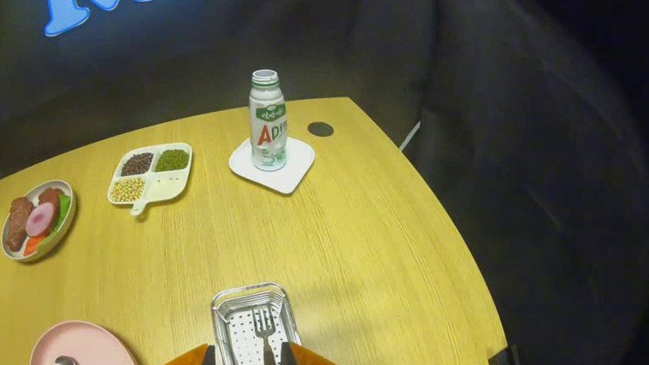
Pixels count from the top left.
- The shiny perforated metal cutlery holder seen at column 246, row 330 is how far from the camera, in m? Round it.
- 0.27 meters
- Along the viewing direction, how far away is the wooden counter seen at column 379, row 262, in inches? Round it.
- 15 inches
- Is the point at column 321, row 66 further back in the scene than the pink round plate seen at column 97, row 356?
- yes
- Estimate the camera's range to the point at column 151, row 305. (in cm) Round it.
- 27 centimeters
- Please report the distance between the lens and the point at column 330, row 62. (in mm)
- 621 millimeters
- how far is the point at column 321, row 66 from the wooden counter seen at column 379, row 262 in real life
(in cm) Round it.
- 52 centimeters
